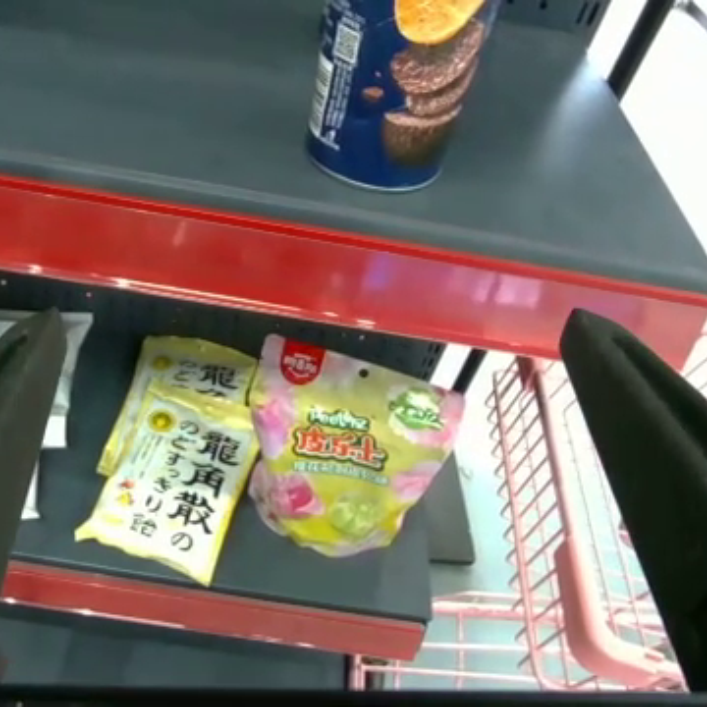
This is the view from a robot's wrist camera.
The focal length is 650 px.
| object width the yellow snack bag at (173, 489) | 11.7 cm |
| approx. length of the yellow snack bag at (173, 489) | 17.5 cm |
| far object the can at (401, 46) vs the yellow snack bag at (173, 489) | the yellow snack bag |
